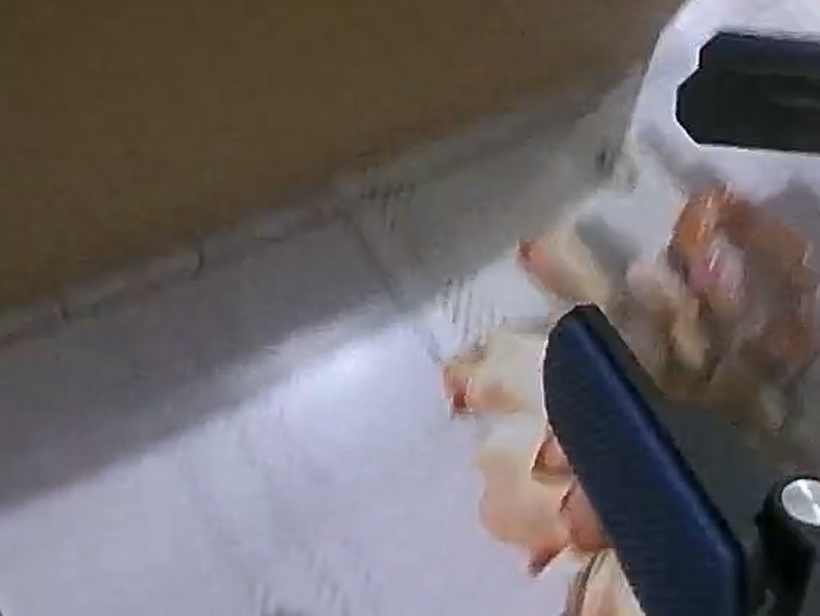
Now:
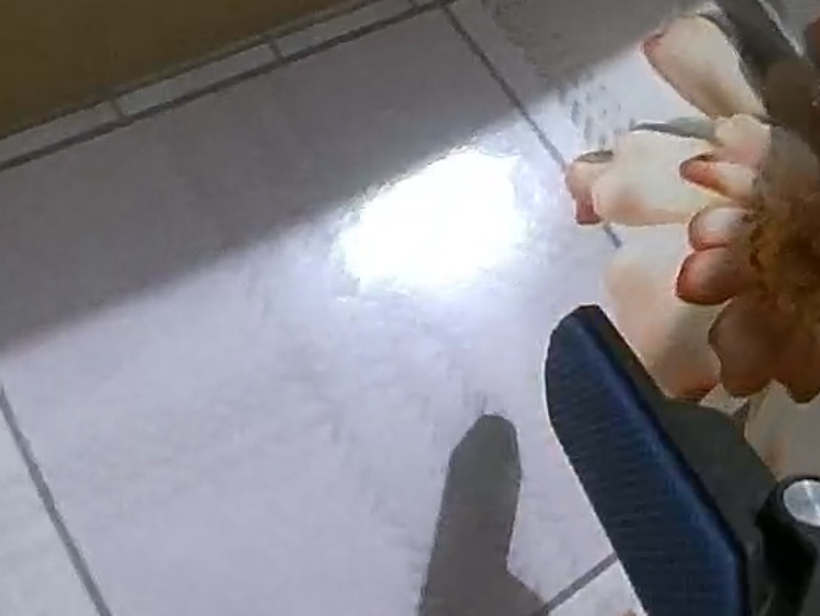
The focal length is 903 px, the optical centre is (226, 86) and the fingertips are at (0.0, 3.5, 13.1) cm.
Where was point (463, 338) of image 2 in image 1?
[361, 509]
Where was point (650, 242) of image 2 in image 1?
[515, 428]
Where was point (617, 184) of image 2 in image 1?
[489, 379]
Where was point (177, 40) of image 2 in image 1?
[115, 246]
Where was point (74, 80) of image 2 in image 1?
[25, 280]
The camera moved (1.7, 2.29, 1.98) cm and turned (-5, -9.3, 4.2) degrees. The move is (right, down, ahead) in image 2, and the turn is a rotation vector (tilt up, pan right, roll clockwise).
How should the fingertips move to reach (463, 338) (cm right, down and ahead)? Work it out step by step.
In image 1: (361, 509)
Lens distortion: too large to triangulate
Estimated depth: about 13.0 cm
Right of the camera: about 3.6 cm
Down from the camera: about 3.8 cm
Offset = (right, down, depth) - fingertips = (3.6, 3.8, 13.0) - (0.0, 3.5, 13.1) = (3.6, 0.3, -0.1) cm
Would closing now pinch that exact spot? maybe
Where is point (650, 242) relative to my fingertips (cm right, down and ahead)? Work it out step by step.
In image 1: (515, 428)
Lens distortion: too large to triangulate
Estimated depth: about 14.2 cm
Right of the camera: about 7.3 cm
Down from the camera: about 2.7 cm
Offset = (right, down, depth) - fingertips = (7.3, 2.7, 14.2) - (0.0, 3.5, 13.1) = (7.3, -0.8, 1.1) cm
Would closing now pinch that exact spot? no
